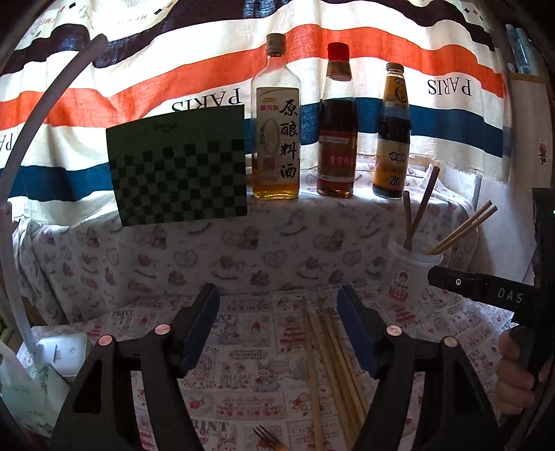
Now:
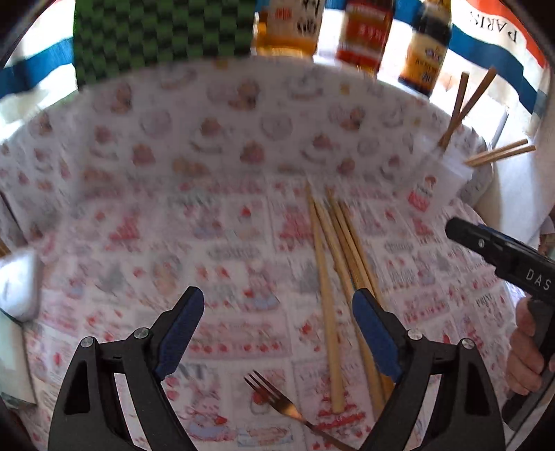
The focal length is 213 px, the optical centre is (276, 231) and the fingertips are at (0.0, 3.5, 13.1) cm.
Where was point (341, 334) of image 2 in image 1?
[323, 404]
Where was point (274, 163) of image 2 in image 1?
[277, 285]
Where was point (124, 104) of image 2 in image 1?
[160, 243]
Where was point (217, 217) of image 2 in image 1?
[235, 328]
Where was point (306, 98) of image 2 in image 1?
[294, 234]
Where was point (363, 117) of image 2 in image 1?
[342, 237]
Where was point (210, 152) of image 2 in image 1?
[228, 280]
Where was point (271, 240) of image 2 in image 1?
[275, 344]
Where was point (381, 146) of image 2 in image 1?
[363, 254]
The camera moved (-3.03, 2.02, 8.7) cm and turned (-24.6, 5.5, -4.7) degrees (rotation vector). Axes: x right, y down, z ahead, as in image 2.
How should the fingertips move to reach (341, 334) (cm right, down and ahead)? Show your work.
Match in image 1: (323, 404)
Lens distortion: large, but it has little effect on this depth
Without the rotation = (323, 404) rotated by (24.6, -5.5, 4.7) degrees = (287, 287)
Disparity in x = 287 - 341 = -54 px
Pixels from centre = 287 - 276 = 11 px
Depth = (focal length * move right - pixels from centre * move ahead) / disparity = (213 * (-3.03) - 11 * 8.7) / (-54) = (-645.39 - 95.7) / (-54) = -741.09 / (-54) = 13.7 cm
Right of the camera: about 4.8 cm
Down from the camera: about 7.5 cm
Offset = (right, down, depth) - fingertips = (4.8, 7.5, 13.7) - (0.0, 3.5, 13.1) = (4.8, 4.0, 0.6) cm
Between the fingers? no
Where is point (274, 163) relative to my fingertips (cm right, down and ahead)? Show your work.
Match in image 1: (277, 285)
Lens distortion: too large to triangulate
Depth: about 25.6 cm
Right of the camera: about -0.2 cm
Down from the camera: about -8.5 cm
Offset = (right, down, depth) - fingertips = (-0.2, -8.5, 25.6) - (0.0, 3.5, 13.1) = (-0.2, -12.0, 12.5) cm
Between the fingers? no
